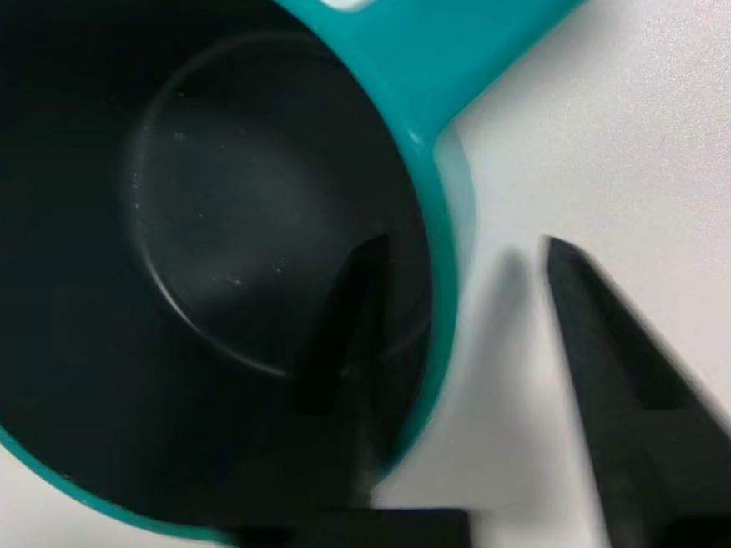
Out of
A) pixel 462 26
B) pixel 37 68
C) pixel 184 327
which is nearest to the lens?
pixel 462 26

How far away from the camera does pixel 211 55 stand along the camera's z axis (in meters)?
0.144

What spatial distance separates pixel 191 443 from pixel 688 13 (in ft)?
0.522

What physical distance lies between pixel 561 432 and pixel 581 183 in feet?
0.251

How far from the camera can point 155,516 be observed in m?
0.116

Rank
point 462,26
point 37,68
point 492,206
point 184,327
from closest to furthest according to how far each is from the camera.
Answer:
point 462,26
point 37,68
point 492,206
point 184,327

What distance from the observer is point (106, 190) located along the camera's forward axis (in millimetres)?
155

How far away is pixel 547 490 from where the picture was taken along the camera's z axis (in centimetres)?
16.8

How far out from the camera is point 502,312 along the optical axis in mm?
155

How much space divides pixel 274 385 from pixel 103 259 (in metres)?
0.059

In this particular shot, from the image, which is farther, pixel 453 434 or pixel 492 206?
pixel 453 434

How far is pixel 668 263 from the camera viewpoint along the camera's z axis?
13.5 centimetres

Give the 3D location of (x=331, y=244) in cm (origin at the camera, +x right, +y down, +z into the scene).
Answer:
(-0.9, -0.9, 15.9)

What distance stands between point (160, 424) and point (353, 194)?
0.255 feet

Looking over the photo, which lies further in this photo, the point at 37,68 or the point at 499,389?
the point at 499,389

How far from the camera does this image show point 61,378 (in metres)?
0.137

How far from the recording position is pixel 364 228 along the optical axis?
0.154 meters

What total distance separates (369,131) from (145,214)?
2.78 inches

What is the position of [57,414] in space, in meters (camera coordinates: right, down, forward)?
(-0.069, 0.032, 0.131)

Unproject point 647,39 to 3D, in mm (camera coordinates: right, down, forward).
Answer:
(68, -57, 121)

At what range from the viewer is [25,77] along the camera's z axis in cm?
11.9

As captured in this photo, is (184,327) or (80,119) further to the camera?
(184,327)
